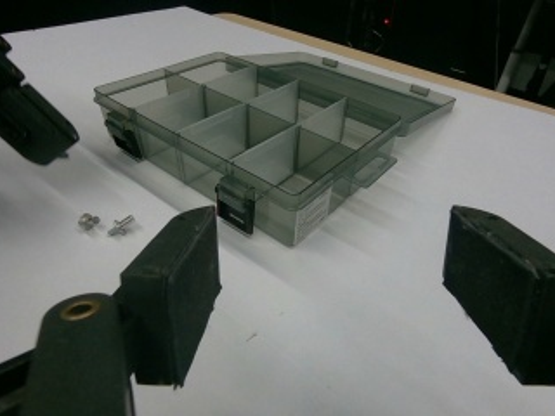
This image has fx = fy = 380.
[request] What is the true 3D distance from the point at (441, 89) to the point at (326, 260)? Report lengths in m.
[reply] ~0.308 m
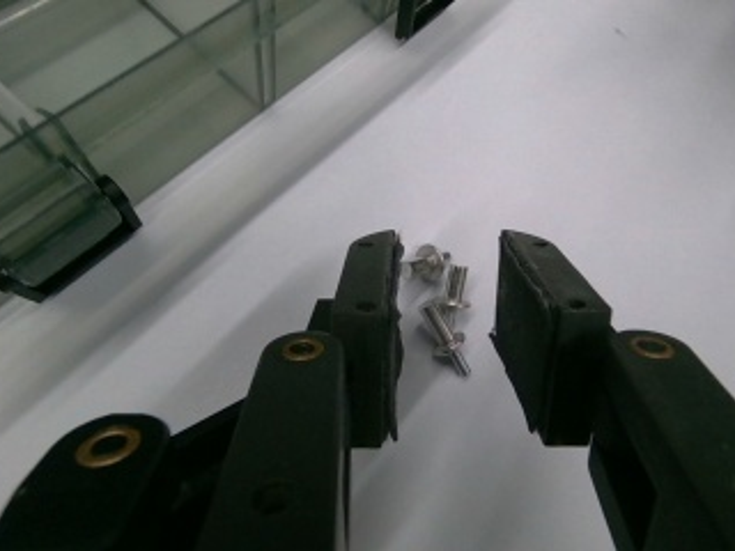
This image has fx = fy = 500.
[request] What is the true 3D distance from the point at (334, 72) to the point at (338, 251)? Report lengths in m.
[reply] ~0.056 m
